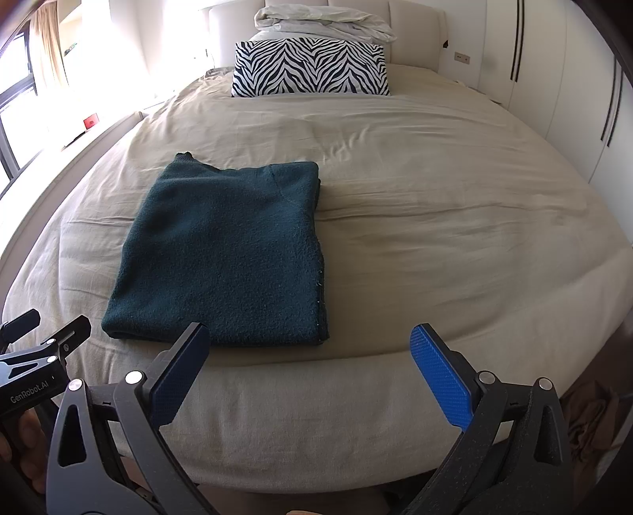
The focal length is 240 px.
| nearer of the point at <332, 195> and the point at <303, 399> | point at <303, 399> |
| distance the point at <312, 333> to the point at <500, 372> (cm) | 20.6 |
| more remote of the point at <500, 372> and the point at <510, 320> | point at <510, 320> |
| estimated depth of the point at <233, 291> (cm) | 20.9 |
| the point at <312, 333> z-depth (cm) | 19.1 |
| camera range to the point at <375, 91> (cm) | 84.4 |
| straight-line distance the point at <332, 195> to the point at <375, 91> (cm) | 80.4 |
